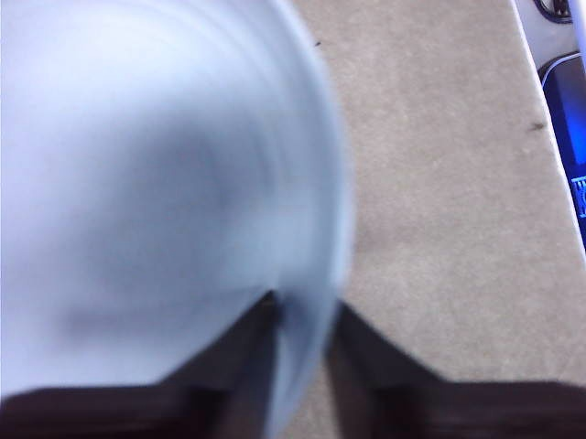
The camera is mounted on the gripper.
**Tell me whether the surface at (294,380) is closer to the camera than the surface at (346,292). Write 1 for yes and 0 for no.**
1

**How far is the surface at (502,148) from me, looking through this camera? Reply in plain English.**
I'd estimate 10.7 inches.

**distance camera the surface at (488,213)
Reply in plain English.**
It's about 10.9 inches away.

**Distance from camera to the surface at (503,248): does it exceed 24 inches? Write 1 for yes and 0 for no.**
0

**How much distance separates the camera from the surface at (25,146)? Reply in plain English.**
The surface at (25,146) sits about 6.3 inches away.

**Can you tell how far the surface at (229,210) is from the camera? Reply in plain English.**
About 6.9 inches.

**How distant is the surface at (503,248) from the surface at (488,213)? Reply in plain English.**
Just about 1.0 inches.

